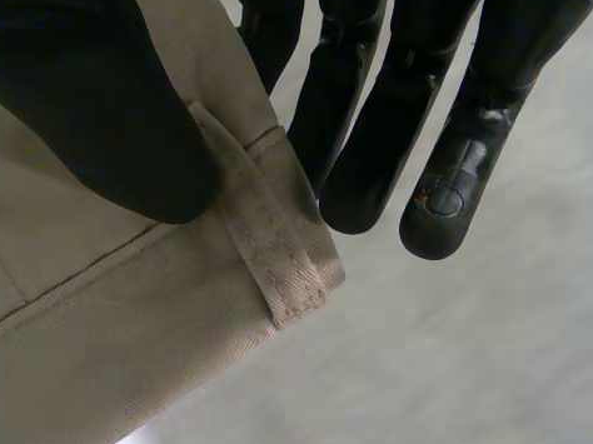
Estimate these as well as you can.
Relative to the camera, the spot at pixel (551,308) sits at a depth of 546 mm.
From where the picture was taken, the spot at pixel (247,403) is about 590 mm away.
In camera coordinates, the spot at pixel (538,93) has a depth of 572 mm.
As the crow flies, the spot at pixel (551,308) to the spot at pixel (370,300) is 197 mm.
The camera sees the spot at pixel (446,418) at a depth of 552 mm.
